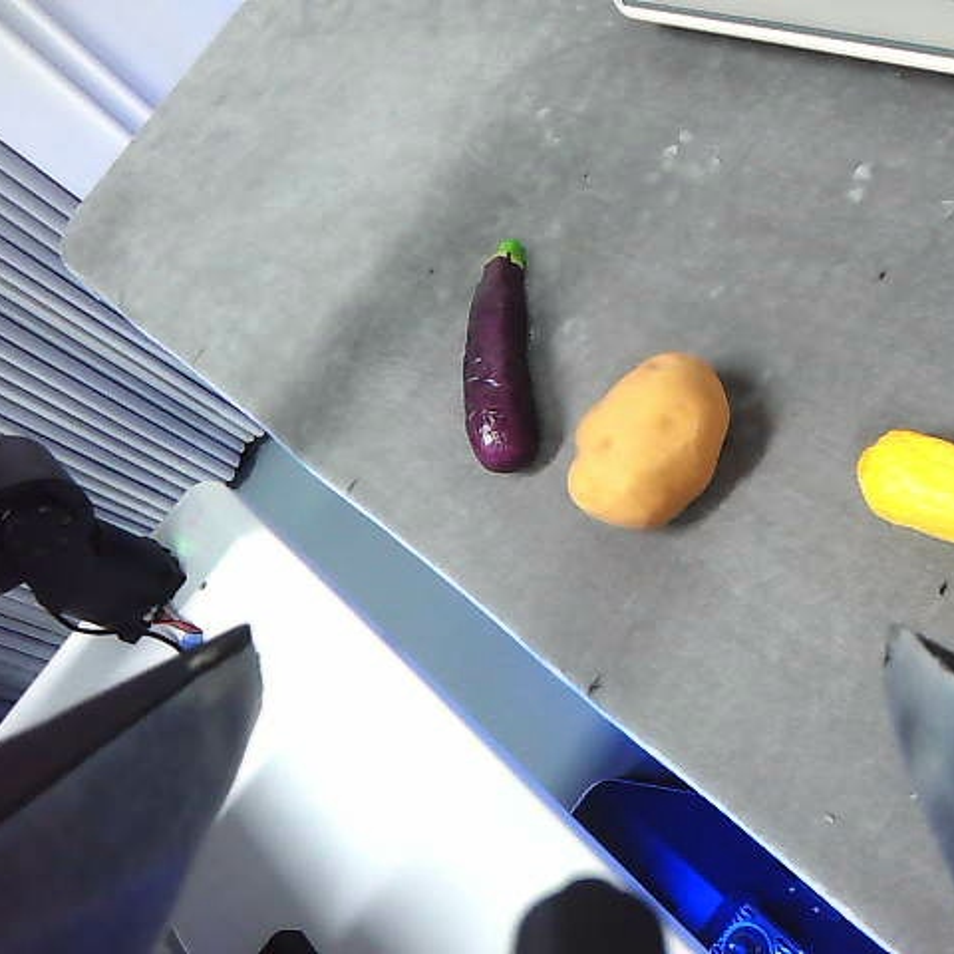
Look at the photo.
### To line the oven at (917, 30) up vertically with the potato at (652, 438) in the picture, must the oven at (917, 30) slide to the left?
yes

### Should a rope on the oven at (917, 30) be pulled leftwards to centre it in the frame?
yes

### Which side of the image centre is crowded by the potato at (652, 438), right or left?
right

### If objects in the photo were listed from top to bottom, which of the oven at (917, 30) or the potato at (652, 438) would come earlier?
the oven

